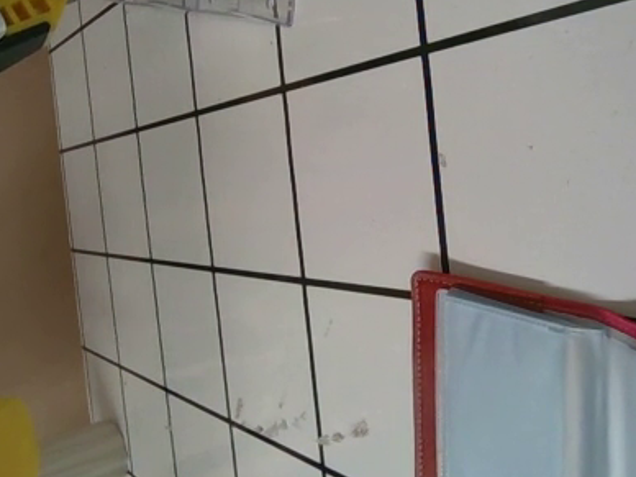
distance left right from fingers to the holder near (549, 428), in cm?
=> 6.9 centimetres to the right.
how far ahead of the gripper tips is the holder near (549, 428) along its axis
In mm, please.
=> 89 millimetres.
